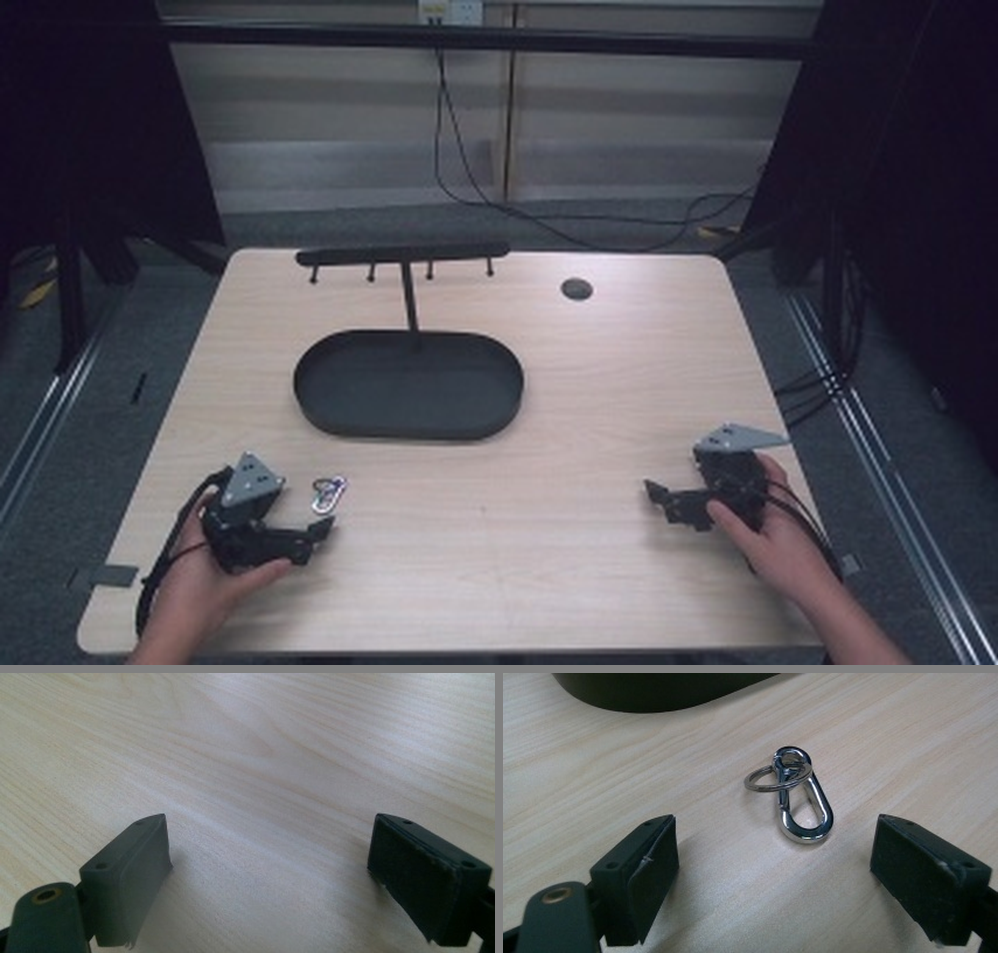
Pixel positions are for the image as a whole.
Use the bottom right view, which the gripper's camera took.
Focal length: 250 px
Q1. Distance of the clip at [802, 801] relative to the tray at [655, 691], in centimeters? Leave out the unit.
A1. 9.7

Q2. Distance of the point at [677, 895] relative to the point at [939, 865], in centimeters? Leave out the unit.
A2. 8.5

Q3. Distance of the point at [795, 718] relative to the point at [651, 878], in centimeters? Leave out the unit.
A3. 11.6

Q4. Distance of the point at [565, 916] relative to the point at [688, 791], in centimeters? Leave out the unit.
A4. 7.6

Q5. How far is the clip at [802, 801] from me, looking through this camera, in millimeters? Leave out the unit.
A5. 117

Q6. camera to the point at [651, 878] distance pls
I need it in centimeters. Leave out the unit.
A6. 7.1

